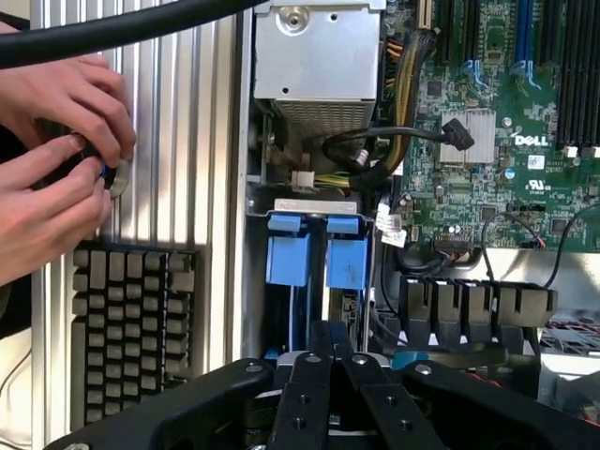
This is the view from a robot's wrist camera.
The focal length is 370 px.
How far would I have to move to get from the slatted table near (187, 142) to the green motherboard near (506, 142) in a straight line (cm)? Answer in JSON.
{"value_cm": 29.6}

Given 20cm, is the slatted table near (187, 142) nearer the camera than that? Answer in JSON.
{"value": false}

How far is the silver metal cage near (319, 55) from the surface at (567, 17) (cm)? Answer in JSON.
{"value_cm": 25.7}

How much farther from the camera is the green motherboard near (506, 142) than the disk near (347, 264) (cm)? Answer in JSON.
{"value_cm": 11.6}

